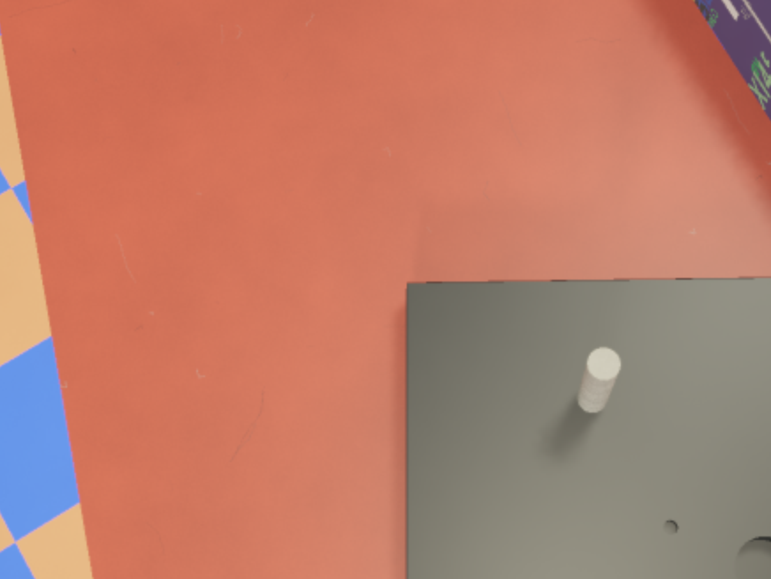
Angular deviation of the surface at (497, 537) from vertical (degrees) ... 90
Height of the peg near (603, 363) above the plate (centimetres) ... 4.1
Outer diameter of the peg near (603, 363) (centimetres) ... 0.9
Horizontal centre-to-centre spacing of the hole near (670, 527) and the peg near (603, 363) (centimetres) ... 4.3
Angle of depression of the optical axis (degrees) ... 73
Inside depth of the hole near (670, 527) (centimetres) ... 0.3
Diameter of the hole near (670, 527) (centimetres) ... 0.4
